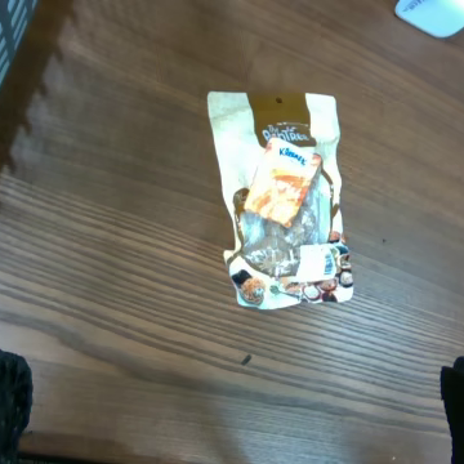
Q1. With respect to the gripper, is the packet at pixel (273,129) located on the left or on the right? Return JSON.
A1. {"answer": "right"}

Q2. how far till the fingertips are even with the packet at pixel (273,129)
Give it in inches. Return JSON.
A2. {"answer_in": 14.0}

